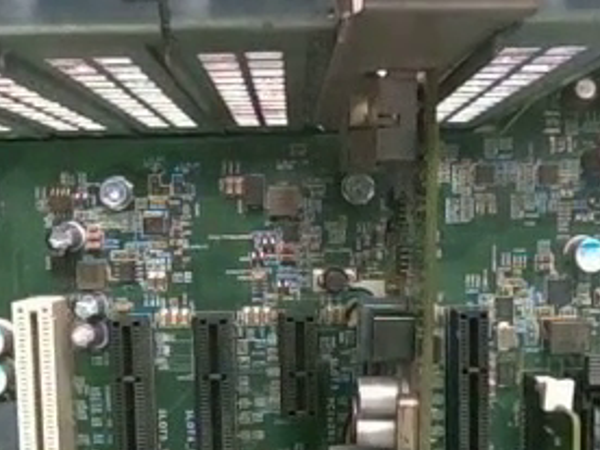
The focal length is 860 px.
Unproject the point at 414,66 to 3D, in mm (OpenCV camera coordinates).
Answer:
(16, -23, 124)

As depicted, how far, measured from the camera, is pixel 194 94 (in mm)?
151

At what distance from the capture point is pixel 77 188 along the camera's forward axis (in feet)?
0.70

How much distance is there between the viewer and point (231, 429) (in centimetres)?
21.0

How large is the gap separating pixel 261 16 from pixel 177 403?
5.14 inches

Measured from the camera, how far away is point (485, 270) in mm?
212

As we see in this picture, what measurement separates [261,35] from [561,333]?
132 millimetres

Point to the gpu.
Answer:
(394, 416)

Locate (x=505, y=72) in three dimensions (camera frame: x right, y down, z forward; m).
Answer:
(0.033, -0.024, 0.138)

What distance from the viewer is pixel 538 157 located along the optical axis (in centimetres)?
21.3

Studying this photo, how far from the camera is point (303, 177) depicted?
0.698 feet

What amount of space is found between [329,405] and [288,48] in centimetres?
11.7

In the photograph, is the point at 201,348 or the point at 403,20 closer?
the point at 403,20

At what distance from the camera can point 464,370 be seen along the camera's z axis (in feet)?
0.68

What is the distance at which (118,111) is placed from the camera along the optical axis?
0.562 feet

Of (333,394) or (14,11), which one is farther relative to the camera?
(333,394)

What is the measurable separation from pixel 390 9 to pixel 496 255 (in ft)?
0.41
